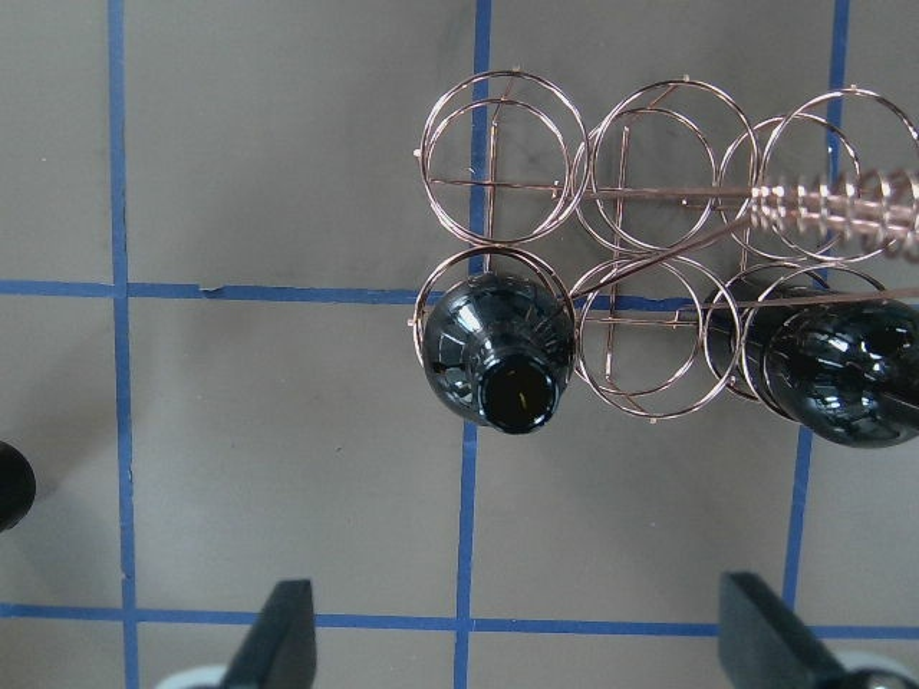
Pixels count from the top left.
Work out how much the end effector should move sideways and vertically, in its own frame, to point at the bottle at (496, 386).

0.1 inches left and 1.6 inches up

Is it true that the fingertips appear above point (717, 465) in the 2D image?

no

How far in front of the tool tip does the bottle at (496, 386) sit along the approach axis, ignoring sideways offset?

2.0 inches

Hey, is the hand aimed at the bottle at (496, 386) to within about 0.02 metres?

no

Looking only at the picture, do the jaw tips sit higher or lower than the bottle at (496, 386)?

lower

